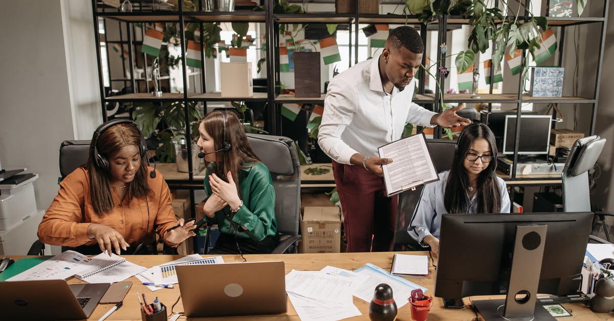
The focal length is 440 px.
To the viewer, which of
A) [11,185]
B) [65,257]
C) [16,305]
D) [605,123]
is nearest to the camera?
[16,305]

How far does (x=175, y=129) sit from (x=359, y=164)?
2228 millimetres

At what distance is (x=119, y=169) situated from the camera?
1.82m

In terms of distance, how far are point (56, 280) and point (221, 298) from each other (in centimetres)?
46

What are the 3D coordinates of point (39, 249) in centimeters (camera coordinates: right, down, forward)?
(-114, 38, 188)

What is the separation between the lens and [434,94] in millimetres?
3131

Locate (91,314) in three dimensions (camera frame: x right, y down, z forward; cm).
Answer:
(-66, 47, 136)

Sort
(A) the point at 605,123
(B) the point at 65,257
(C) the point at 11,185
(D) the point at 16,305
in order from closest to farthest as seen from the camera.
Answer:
(D) the point at 16,305
(B) the point at 65,257
(C) the point at 11,185
(A) the point at 605,123

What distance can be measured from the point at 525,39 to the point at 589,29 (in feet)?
3.11

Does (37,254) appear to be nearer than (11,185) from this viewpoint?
Yes

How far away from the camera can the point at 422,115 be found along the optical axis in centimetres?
254

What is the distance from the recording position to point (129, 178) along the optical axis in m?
1.83

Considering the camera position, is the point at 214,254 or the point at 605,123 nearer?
the point at 214,254

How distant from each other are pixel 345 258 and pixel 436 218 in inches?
20.2

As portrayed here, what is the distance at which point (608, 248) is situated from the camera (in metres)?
1.78

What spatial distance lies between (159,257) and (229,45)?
349 centimetres

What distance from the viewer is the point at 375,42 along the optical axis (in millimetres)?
3164

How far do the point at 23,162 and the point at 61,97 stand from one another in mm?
543

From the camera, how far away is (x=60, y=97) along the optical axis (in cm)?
287

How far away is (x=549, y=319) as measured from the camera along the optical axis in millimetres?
1352

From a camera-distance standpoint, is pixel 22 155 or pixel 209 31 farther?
pixel 209 31

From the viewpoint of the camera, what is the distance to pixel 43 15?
2.77 m

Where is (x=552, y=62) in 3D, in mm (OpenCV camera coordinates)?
(2075, -831, 3721)
